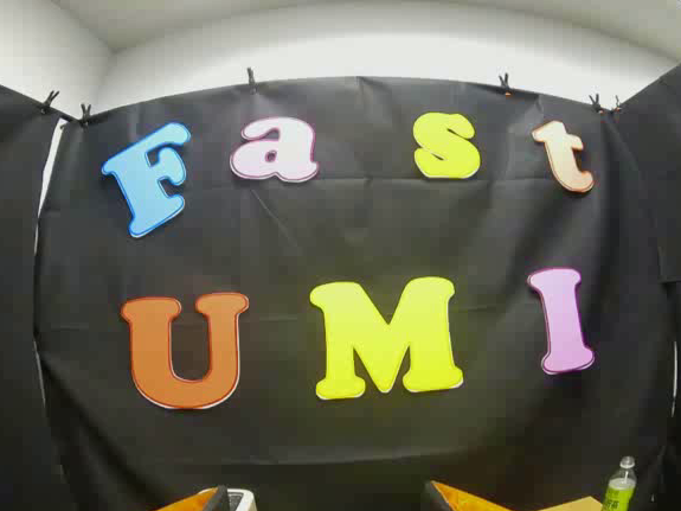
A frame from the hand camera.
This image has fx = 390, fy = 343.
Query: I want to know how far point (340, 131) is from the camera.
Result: About 94.2 centimeters
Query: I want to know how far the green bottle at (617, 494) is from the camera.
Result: About 42.0 centimeters
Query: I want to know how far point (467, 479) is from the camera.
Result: About 69.6 centimeters
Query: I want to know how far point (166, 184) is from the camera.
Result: About 88.1 centimeters
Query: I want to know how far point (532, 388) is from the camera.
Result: About 76.5 centimeters
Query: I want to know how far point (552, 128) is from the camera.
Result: About 97.7 centimeters
